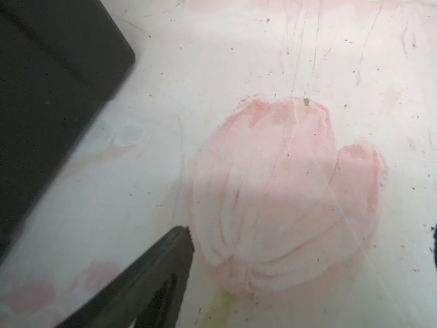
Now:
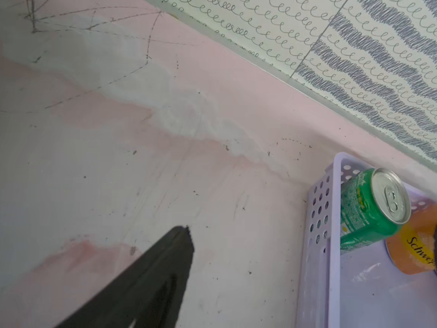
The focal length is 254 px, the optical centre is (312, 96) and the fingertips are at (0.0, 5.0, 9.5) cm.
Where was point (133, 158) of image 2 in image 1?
[269, 25]
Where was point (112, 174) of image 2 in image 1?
[256, 42]
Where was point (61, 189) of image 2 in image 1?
[216, 62]
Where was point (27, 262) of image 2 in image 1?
[213, 123]
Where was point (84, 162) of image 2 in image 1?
[226, 38]
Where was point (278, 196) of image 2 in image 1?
out of view
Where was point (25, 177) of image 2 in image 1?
[183, 59]
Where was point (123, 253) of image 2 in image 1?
[297, 105]
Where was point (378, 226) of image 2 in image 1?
out of view
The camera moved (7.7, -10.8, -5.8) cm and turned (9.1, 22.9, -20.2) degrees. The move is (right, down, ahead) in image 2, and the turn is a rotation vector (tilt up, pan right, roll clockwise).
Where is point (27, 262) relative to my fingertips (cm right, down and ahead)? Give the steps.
In image 1: (213, 123)
Lens distortion: small
Without the rotation = (213, 123) rotated by (-9.1, -22.9, 20.2) degrees = (49, 109)
Shift in y = 109 − 262 = -153 px
Pixels from centre = 109 − 96 = 13 px
Depth = (focal length × move down − pixels from centre × move ahead) / shift = (254 × (-10.8) − 13 × (-5.8)) / (-153) = (-2743.2 − (-75.4)) / (-153) = -2667.8 / (-153) = 17.4 cm
Right of the camera ≈ -19.5 cm
Down from the camera ≈ 10.7 cm
Offset = (right, down, depth) − fingertips = (-19.5, 10.7, 17.4) − (0.0, 5.0, 9.5) = (-19.5, 5.7, 7.9) cm
Is that point where the fingertips would close? no
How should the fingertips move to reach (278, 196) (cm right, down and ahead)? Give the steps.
In image 1: out of view, so can't triangulate
Depth ≈ 32.1 cm
Right of the camera ≈ -4.3 cm
Down from the camera ≈ 11.8 cm
Offset = (right, down, depth) − fingertips = (-4.3, 11.8, 32.1) − (0.0, 5.0, 9.5) = (-4.3, 6.8, 22.6) cm
Is that point where the fingertips would close? no
